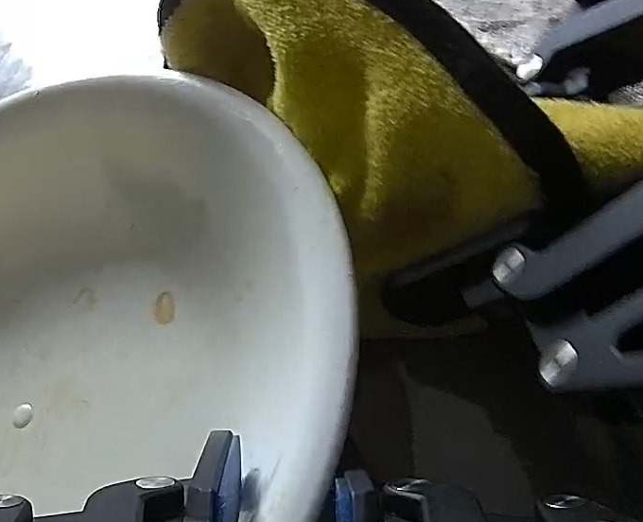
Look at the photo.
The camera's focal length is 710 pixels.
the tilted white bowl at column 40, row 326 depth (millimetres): 218
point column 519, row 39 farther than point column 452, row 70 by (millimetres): 112
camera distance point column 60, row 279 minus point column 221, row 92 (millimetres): 31
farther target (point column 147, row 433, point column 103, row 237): point column 103, row 237
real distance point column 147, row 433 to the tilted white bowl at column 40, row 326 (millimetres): 60
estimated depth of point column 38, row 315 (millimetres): 220
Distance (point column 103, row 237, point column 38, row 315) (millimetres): 34
